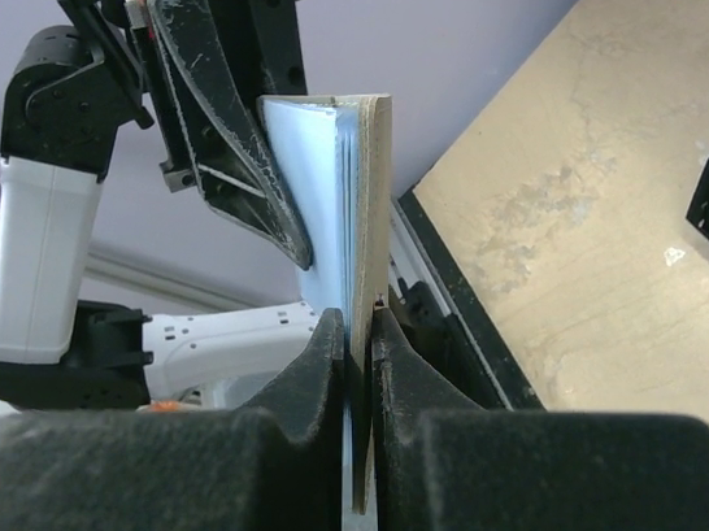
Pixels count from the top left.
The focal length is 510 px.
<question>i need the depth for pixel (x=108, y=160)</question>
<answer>Its depth is about 12.7 inches.</answer>
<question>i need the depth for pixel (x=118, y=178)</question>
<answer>Its depth is about 26.0 inches.</answer>
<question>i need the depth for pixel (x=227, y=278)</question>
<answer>Its depth is about 32.5 inches.</answer>
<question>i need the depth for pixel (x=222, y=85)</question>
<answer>Its depth is about 8.3 inches.</answer>
